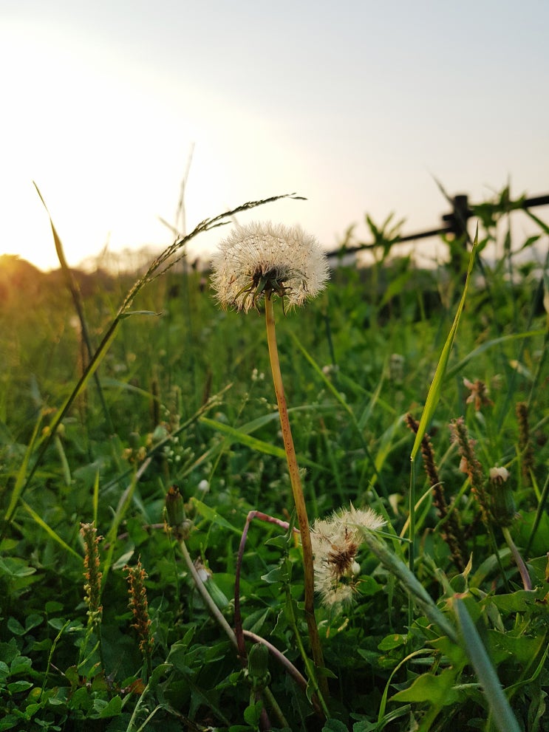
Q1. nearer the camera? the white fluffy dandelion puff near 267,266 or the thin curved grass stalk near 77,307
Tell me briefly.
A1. Should be the white fluffy dandelion puff.

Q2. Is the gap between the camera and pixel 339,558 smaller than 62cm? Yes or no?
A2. Yes.

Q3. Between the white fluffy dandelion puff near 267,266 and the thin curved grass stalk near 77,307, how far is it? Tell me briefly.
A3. Close to 17.7cm.

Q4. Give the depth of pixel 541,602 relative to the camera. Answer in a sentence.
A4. The depth is 33.0cm.

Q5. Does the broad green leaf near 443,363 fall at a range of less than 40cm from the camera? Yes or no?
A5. Yes.

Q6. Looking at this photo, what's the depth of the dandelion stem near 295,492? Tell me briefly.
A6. 33.9cm, roughly.

